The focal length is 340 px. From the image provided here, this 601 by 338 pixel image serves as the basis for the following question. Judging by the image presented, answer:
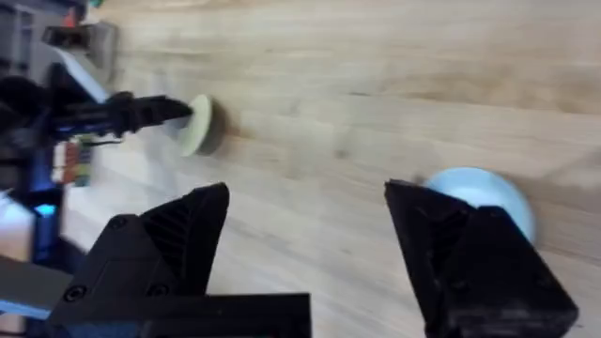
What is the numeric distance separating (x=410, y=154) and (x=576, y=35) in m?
0.20

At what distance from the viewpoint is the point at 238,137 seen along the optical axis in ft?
1.88

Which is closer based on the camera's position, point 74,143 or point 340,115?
point 340,115

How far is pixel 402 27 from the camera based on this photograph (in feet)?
1.41

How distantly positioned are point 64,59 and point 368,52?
471 millimetres

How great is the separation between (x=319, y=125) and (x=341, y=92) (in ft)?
0.18

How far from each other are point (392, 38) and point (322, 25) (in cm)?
11.1

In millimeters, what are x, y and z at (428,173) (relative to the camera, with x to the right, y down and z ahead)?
(145, 11, 402)

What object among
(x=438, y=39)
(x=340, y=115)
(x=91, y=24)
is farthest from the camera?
(x=91, y=24)

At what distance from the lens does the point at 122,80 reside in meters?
0.78

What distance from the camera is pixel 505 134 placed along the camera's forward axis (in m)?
0.36

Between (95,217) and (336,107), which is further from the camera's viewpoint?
(95,217)

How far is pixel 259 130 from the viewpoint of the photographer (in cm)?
54.9

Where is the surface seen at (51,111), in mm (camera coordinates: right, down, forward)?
(-410, -86, 554)

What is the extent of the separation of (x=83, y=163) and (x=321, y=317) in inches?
27.80

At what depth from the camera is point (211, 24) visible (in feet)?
2.03

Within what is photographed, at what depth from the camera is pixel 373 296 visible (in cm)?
43.5

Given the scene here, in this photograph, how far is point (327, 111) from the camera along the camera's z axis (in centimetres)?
48.2

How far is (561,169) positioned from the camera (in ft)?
1.09

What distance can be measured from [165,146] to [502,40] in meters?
0.59

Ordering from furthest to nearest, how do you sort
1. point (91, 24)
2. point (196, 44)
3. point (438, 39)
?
1. point (91, 24)
2. point (196, 44)
3. point (438, 39)

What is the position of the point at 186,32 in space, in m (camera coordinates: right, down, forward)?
(-0.226, -0.253, 0.657)

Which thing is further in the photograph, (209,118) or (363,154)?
(209,118)
